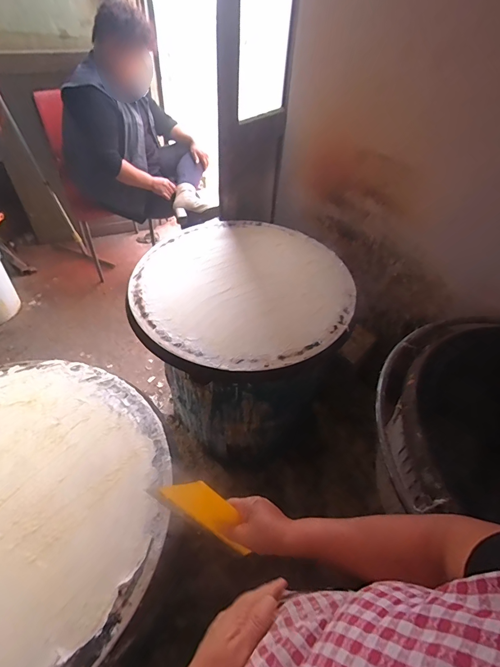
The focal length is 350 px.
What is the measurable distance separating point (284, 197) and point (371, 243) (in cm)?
40.9

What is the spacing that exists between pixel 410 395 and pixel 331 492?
720 millimetres

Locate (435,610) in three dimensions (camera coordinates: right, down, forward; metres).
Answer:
(0.116, 0.174, 0.221)

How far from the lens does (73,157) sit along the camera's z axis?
5.453 ft

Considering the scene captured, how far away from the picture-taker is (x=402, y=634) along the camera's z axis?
0.719ft

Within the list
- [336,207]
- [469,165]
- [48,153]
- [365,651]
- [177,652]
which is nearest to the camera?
[365,651]

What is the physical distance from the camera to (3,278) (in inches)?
69.84

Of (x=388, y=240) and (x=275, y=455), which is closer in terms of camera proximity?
(x=388, y=240)

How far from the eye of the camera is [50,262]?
2141 mm

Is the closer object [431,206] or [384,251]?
[431,206]

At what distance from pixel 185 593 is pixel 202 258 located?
1052 millimetres

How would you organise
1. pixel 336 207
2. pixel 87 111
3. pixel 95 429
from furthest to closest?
pixel 87 111 > pixel 336 207 > pixel 95 429

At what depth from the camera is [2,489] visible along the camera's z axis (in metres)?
0.607

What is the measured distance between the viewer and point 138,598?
0.532 meters

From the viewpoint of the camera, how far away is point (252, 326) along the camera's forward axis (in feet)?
2.994

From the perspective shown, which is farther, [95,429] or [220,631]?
[95,429]

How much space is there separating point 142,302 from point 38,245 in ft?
5.759

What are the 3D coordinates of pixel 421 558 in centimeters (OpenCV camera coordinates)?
(16.9, 22.1, 34.6)

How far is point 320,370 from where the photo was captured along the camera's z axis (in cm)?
150.7

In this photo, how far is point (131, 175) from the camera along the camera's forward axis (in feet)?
5.433

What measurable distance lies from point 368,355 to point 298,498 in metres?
0.635

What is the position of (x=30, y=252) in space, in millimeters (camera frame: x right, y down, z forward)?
(-1367, -504, 2192)

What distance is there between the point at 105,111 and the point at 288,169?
82.1 cm
